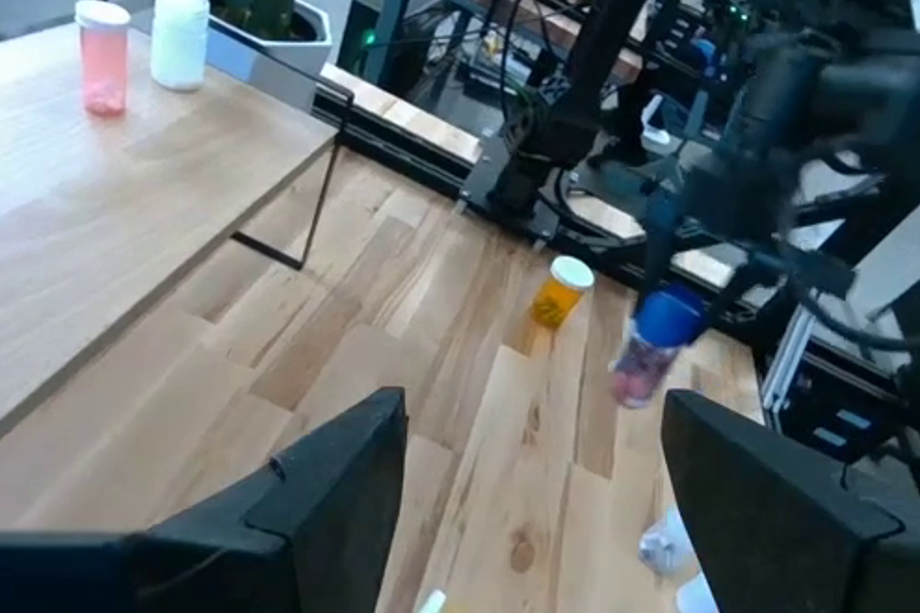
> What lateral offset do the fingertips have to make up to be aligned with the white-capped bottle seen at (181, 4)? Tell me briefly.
21.7 centimeters to the left, more or less.
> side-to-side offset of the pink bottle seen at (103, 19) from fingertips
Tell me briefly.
Best guess: 23.3 centimeters to the left.
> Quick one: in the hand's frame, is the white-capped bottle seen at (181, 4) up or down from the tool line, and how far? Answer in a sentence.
It's 11.3 centimeters up.
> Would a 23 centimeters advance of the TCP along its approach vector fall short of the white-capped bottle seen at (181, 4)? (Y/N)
Y
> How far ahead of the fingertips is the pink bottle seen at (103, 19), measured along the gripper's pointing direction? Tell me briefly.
Approximately 27.8 centimeters.
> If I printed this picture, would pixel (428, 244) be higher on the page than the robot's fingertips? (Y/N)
Y.
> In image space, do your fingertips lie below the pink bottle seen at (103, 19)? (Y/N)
Y.
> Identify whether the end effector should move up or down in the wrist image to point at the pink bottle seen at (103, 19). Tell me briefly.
Direction: up.
